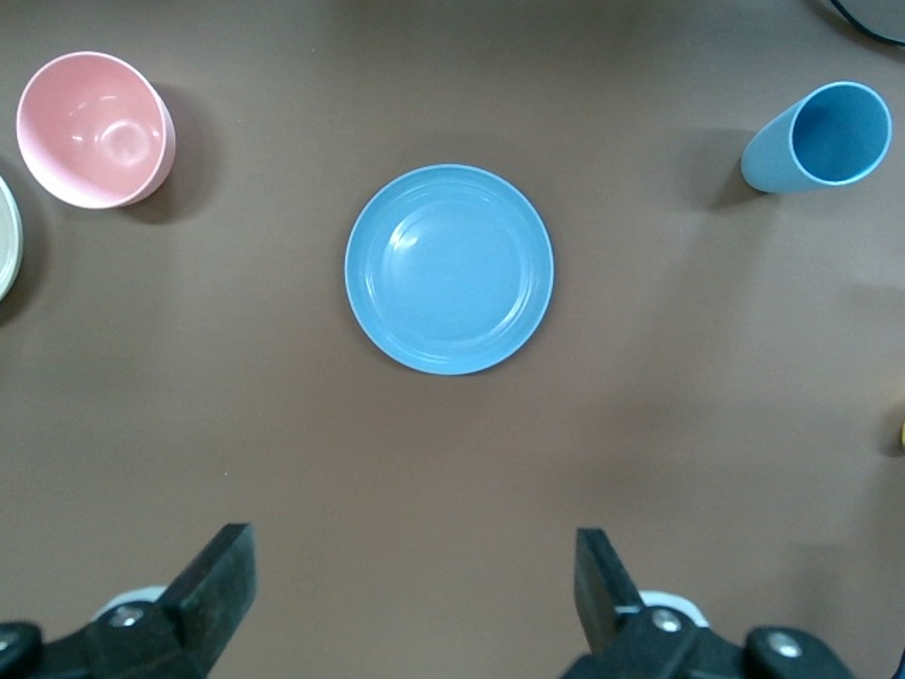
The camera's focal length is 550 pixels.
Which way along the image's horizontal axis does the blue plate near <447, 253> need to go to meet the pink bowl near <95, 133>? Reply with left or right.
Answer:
left
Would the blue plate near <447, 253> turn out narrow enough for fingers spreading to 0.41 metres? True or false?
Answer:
true
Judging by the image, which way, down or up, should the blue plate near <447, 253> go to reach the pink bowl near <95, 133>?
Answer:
up
